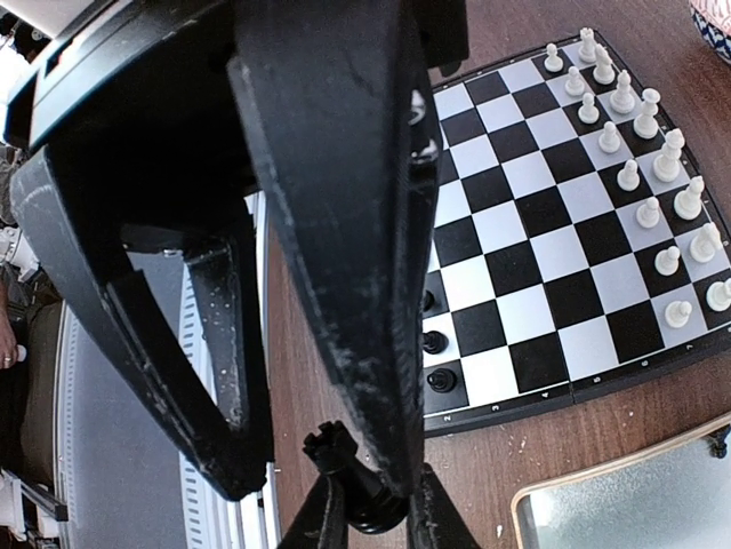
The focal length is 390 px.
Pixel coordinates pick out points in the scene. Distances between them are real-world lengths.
(1) How far is it from the spot at (457, 219) over to the spot at (652, 126)?
Solution: 16.3 cm.
(2) I'm trying to tell which is farther from the camera, the spot at (75, 419) or the spot at (517, 343).
Solution: The spot at (75, 419).
(3) Range to the spot at (661, 524)?
Solution: 15.8 cm.
(4) i need the depth for the spot at (514, 380)
Solution: 22.0 cm.
(5) What's the depth to the spot at (652, 126)?
Solution: 21.0 cm.
(6) For this image, determine the depth of the spot at (457, 219).
Solution: 26.9 cm.
